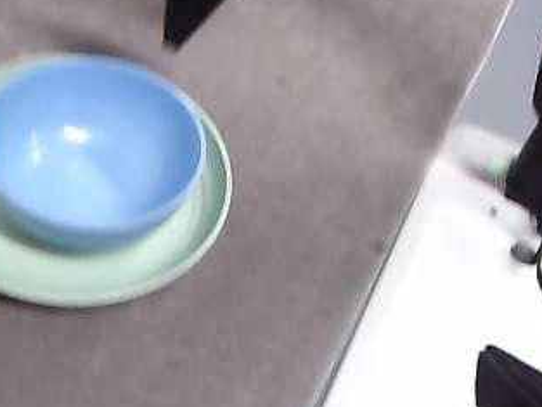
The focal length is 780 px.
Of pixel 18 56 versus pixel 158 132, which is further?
pixel 18 56

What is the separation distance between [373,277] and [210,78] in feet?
0.663

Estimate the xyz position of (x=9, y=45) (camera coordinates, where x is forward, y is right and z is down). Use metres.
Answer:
(0.580, -0.199, -0.120)

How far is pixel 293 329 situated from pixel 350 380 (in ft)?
0.142

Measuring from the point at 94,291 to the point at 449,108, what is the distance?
0.334 m

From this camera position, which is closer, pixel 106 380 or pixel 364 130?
pixel 106 380

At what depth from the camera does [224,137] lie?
0.570 metres

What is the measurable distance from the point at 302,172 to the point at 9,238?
0.211 meters

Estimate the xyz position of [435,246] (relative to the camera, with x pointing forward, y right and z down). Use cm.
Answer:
(54.8, 11.0, 2.9)

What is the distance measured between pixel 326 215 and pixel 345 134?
0.084 m

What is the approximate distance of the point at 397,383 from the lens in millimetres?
477

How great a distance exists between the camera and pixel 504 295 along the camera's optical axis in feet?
1.753

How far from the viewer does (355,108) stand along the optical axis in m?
0.620

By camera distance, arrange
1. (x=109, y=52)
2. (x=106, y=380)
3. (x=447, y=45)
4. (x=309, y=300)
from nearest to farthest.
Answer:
(x=106, y=380) < (x=309, y=300) < (x=109, y=52) < (x=447, y=45)

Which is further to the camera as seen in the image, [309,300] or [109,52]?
[109,52]

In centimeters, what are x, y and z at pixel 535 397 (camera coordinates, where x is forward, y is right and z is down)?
(10.7, 3.4, 2.5)

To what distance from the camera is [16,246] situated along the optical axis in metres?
0.461

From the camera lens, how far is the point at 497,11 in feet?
2.442

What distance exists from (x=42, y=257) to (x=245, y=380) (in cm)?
14.0

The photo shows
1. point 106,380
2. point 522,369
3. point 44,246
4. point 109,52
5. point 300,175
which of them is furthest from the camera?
point 109,52

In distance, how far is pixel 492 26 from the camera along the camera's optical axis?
0.728 metres

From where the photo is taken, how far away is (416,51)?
2.236 feet

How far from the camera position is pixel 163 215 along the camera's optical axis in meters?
0.446
